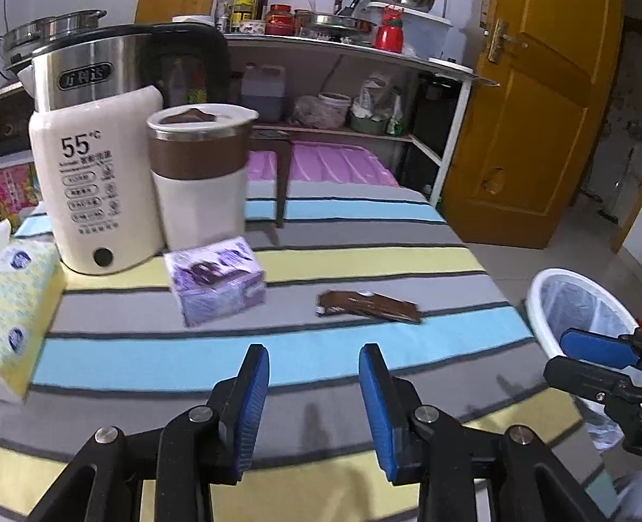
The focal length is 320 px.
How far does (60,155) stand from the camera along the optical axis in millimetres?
182

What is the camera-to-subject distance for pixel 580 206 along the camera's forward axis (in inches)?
91.14

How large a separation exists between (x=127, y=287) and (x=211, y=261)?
0.09 m

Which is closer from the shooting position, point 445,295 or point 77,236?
point 77,236

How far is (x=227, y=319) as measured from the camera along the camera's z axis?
0.802ft

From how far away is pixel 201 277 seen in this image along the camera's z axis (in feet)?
0.75

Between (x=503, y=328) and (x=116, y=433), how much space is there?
31.6cm

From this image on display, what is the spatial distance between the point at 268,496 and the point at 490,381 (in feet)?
0.62

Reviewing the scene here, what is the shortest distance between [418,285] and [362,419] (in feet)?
0.52

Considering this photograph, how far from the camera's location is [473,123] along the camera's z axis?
1.03 meters

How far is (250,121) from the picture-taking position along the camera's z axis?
22.9cm

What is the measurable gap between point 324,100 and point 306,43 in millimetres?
371

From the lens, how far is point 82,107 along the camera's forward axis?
6.88 inches

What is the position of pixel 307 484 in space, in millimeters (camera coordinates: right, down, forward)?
(-7, 129, 154)

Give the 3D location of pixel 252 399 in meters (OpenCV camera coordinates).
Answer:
(-0.021, 0.042, 0.089)

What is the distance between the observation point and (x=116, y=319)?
0.22 m

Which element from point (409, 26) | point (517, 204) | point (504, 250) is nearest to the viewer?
point (409, 26)

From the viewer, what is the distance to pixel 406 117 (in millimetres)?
1236

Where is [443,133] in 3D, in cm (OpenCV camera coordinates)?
(45.0, -46.7, 105.3)

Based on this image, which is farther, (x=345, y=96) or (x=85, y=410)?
(x=345, y=96)

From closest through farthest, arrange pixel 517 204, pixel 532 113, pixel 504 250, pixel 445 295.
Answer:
pixel 445 295
pixel 532 113
pixel 517 204
pixel 504 250

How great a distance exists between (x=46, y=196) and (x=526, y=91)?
1419mm

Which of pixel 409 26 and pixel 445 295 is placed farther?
pixel 409 26
